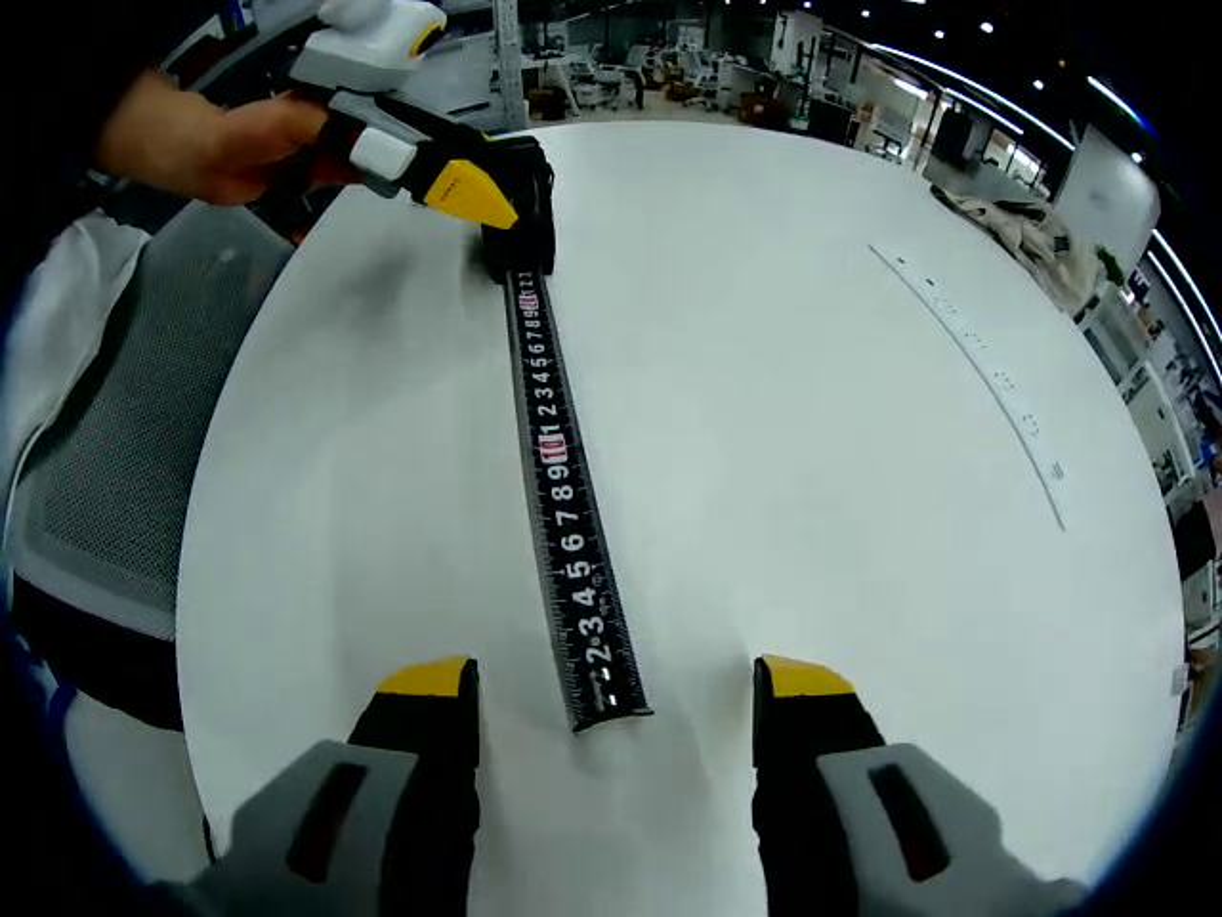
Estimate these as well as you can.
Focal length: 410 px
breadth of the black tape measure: 25 millimeters.
